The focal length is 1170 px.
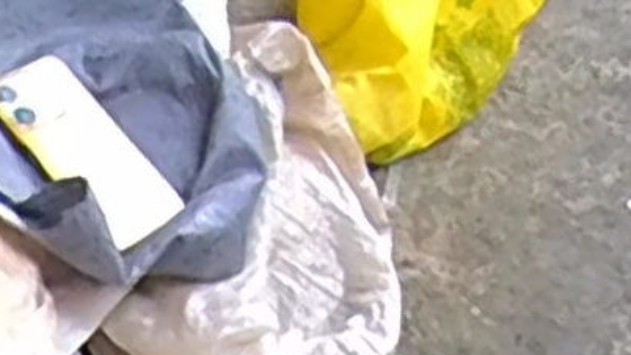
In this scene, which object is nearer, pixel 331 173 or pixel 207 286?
pixel 207 286

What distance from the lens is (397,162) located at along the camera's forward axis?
3.802 ft

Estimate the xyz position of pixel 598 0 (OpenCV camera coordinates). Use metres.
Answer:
(0.348, -0.217, 1.423)

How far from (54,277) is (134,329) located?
2.78 inches

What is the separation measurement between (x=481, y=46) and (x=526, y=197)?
0.162 meters

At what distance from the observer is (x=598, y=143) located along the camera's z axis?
1.202m

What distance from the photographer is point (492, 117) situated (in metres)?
1.235

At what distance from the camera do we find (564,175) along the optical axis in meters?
1.150

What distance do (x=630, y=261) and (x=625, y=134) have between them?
0.197m

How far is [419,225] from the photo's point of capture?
1099mm

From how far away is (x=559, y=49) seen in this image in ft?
4.375

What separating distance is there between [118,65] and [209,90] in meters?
0.073

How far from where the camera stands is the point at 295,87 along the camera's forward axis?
1035mm

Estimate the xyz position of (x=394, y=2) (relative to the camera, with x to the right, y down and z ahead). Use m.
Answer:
(0.075, -0.166, 1.105)

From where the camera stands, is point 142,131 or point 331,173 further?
point 331,173

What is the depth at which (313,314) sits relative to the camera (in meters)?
0.965

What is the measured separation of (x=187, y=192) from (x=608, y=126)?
528 millimetres

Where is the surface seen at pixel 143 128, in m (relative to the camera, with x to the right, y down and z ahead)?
(-0.132, -0.038, 0.907)

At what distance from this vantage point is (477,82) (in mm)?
1185

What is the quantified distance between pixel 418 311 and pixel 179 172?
0.812 ft
